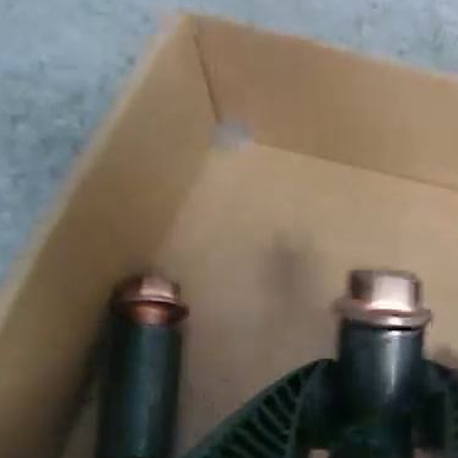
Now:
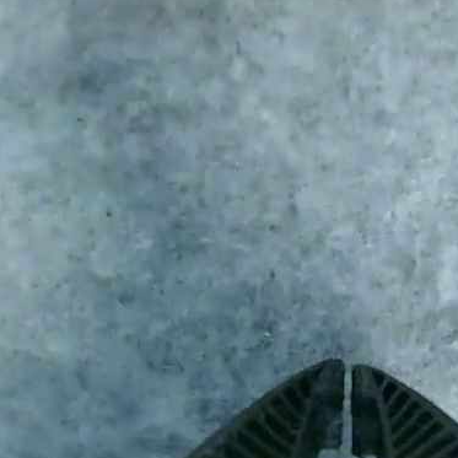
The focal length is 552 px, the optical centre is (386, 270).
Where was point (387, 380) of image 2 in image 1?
on the gripper
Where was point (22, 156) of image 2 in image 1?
out of view
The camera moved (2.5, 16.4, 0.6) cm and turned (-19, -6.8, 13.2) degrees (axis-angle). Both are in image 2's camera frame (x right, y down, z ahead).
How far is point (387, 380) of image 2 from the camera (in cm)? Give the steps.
In image 1: it moves with the camera, so can't triangulate
Estimated depth: about 11.7 cm
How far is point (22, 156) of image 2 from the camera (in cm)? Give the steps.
In image 1: out of view, so can't triangulate
Estimated depth: about 15.0 cm
